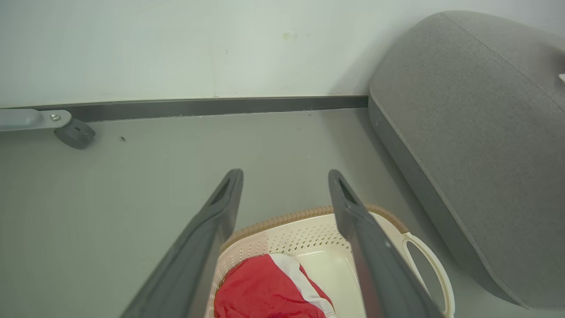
Order point (203, 153) and point (221, 293) by distance to the camera: which is closest?
point (221, 293)
Tell me how far into the scene point (281, 304) sits, measured from the camera. Measure in centimetres.
32.3
What's the distance to point (511, 97) from the camera position (centimetres)?
30.6
